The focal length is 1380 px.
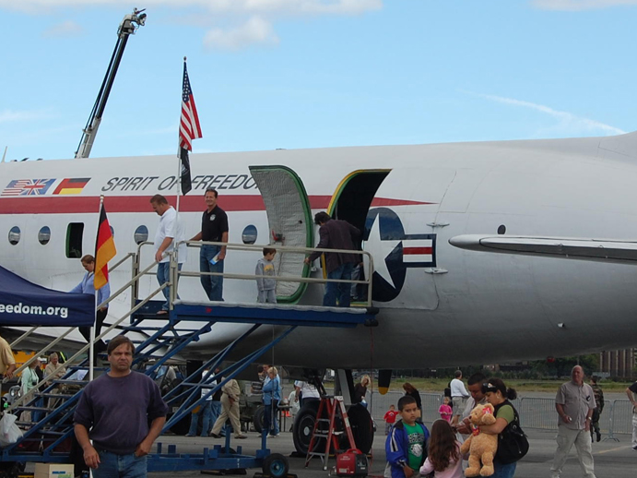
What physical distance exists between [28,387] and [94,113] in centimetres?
4524

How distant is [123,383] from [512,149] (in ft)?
37.4

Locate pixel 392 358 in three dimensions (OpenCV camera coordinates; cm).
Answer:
(112, 181, 2110)

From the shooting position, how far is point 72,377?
2040 centimetres

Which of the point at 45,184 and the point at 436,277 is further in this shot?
the point at 45,184

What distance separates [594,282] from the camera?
18.2 m

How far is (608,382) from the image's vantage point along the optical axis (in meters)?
73.1

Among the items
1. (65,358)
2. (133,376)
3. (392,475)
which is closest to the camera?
(133,376)

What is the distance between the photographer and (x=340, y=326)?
2046cm

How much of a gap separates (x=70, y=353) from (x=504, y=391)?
1324 centimetres

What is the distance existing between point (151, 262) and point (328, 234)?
404cm

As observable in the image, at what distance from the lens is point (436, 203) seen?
19.8 meters

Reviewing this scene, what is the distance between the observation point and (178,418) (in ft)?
60.9

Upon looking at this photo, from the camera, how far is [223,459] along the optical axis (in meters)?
19.8

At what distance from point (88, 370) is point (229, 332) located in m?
2.65

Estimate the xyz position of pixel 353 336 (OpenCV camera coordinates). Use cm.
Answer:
(52, 146, 2083)

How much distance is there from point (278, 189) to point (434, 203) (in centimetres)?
251

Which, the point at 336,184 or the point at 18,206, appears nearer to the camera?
the point at 336,184

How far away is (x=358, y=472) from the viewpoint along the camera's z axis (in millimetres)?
20559

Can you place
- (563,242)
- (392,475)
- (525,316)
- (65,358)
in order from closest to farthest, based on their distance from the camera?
1. (392,475)
2. (563,242)
3. (525,316)
4. (65,358)

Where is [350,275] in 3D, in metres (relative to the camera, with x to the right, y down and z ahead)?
(0.47, 0.53, 20.21)

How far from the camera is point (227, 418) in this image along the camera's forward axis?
20491 millimetres

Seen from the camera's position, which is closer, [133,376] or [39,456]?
[133,376]
